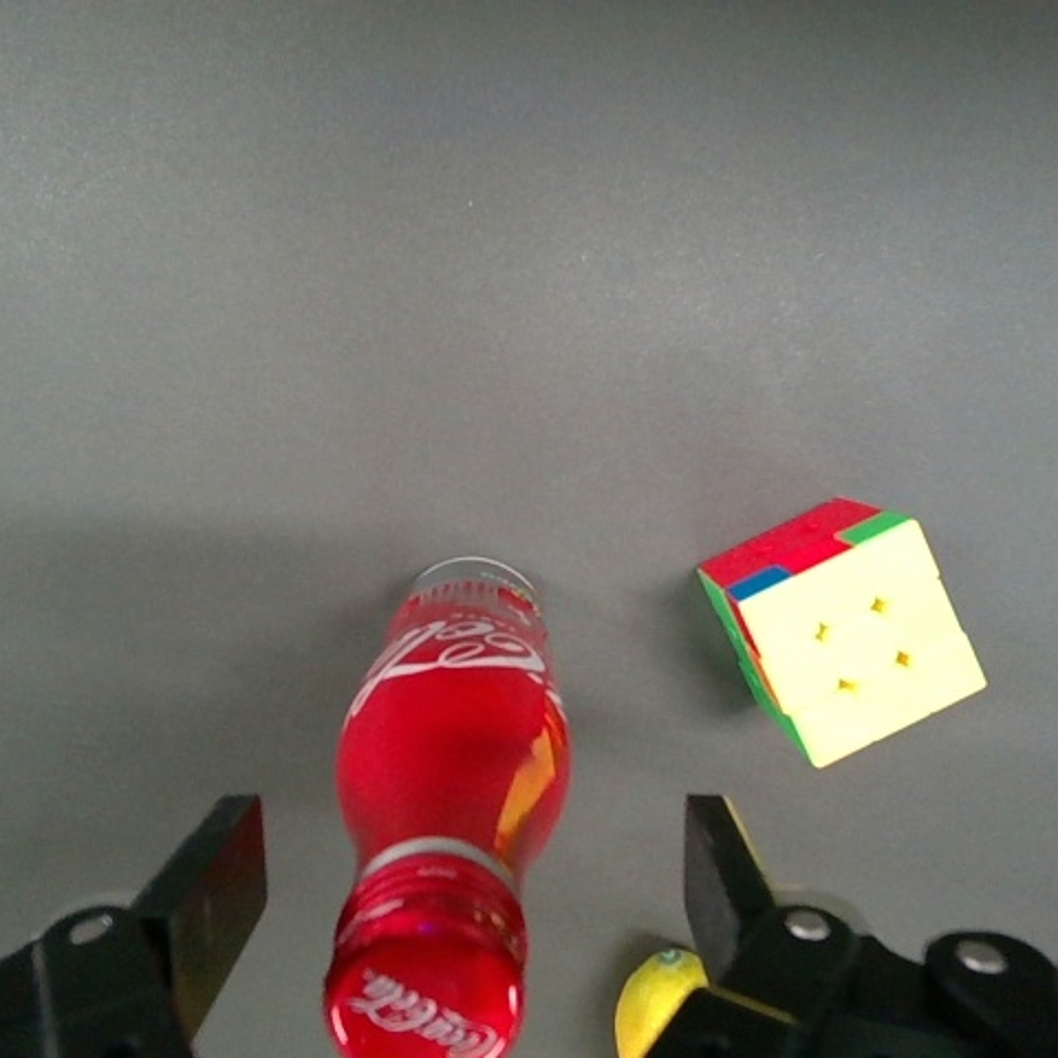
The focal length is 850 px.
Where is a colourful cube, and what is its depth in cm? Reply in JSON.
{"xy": [843, 631], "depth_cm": 24.1}
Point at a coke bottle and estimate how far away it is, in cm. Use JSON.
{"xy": [452, 827], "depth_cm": 14.1}
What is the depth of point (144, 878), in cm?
29.5
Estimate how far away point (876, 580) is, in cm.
24.0
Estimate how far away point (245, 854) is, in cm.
13.9
